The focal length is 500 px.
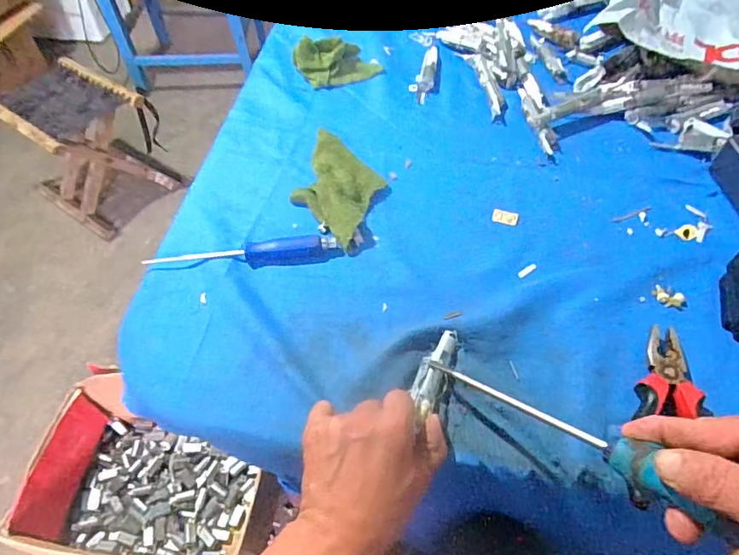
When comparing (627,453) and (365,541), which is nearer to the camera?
(627,453)

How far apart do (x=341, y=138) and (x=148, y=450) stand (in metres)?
0.74

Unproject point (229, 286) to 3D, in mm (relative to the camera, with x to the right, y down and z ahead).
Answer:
(-134, 9, 478)

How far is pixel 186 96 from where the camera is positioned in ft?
6.19

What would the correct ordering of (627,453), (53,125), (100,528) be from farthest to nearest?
(53,125) → (100,528) → (627,453)

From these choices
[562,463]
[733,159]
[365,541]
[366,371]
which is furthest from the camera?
[733,159]

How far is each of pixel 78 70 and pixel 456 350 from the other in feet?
4.33

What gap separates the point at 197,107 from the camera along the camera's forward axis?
1.78m

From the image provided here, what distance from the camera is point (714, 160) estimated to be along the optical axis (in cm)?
56.3

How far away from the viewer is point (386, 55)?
719 mm

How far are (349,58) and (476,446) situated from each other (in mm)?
541

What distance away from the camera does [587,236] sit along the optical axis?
52.0cm

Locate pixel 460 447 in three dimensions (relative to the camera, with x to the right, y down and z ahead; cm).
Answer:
(7.0, 13.2, 38.5)

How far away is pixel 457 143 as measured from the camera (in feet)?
2.00

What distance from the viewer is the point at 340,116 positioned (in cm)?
64.9

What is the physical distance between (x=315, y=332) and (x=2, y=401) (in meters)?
1.01

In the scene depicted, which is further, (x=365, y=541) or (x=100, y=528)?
(x=100, y=528)

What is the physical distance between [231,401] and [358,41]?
57.1cm

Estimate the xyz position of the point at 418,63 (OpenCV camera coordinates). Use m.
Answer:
(0.070, -0.304, 0.707)

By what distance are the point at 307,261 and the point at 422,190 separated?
0.16m

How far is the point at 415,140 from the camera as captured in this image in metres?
0.62

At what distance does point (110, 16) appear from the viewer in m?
1.58

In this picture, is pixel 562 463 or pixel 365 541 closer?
pixel 365 541
